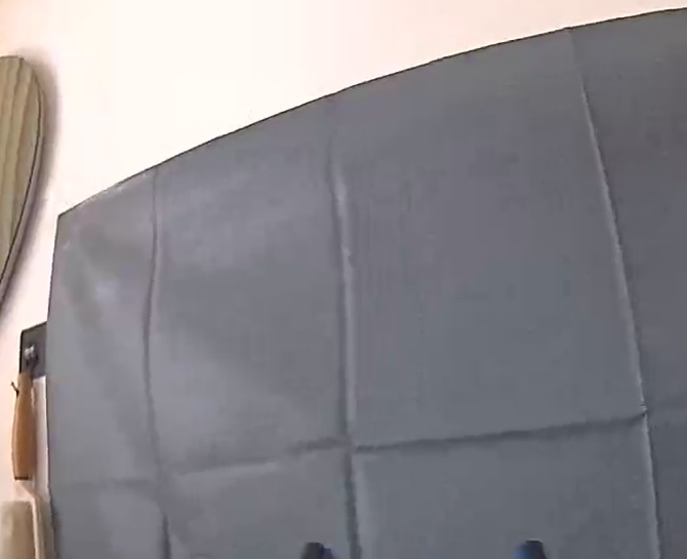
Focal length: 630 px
Which is farther out, the spot at (94,58) or the spot at (221,353)? spot at (94,58)
What's the camera's distance to the spot at (504,493), in cm? Number only. 38.1
For this photo, is the spot at (34,301) or the spot at (465,52) closer to the camera? spot at (465,52)
